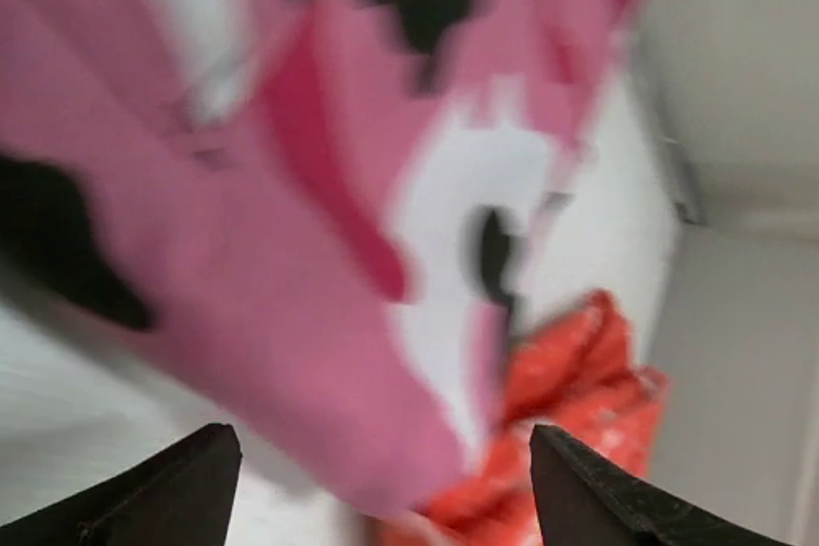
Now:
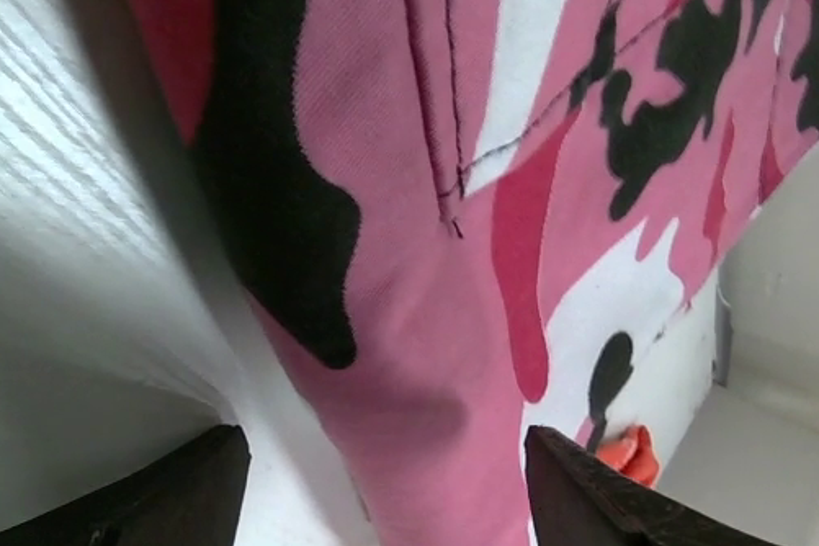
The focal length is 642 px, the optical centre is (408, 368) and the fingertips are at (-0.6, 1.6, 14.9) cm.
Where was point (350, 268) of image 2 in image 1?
[100, 235]
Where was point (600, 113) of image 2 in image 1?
out of view
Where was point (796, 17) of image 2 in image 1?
out of view
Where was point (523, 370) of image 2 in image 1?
[380, 275]
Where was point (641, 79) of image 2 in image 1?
out of view
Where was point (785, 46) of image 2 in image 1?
out of view
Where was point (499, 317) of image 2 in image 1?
[322, 231]
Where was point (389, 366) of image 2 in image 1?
[203, 315]
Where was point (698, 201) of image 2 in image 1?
[527, 48]
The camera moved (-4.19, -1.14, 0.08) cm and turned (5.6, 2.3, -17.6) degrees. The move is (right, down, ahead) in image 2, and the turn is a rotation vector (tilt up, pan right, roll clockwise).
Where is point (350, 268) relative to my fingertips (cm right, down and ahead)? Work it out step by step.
Same point in image 1: (100, 235)
Lens distortion: small
Without the rotation = (100, 235) rotated by (-5.6, -2.3, 17.6) degrees = (121, 207)
Disparity in x = 121 - 350 = -229 px
Pixels from centre = 121 - 408 = -287 px
Depth = (focal length * move right - pixels from centre * move ahead) / disparity = (642 * (-4.19) - (-287) * 0.08) / (-229) = (-2689.98 - (-22.96)) / (-229) = -2667.02 / (-229) = 11.6 cm
Right of the camera = (x - centre x) * depth / focal length = (350 - 408) * 11.6 / 642 = -1.0 cm
Down from the camera = (y - centre y) * depth / focal length = (268 - 368) * 11.6 / 642 = -1.8 cm
From the fingertips = (right, down, depth) - fingertips = (-1.0, -1.8, 11.6) - (-0.6, 1.6, 14.9) = (-0.4, -3.4, -3.3) cm
Is that point where the fingertips would close? no
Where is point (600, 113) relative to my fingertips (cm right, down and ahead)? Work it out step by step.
Same point in image 1: out of view, so can't triangulate
Estimated depth: about 15.9 cm
Right of the camera = (x - centre x) * depth / focal length = (600 - 408) * 15.9 / 642 = 4.8 cm
Down from the camera = (y - centre y) * depth / focal length = (113 - 368) * 15.9 / 642 = -6.3 cm
From the fingertips = (right, down, depth) - fingertips = (4.8, -6.3, 15.9) - (-0.6, 1.6, 14.9) = (5.4, -7.9, 1.0) cm
Is that point where the fingertips would close? no
